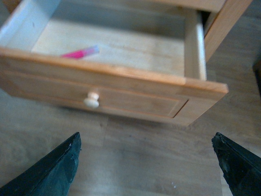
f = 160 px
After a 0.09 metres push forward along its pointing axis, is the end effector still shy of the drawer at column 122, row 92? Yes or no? Yes
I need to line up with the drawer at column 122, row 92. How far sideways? 21 millimetres to the left
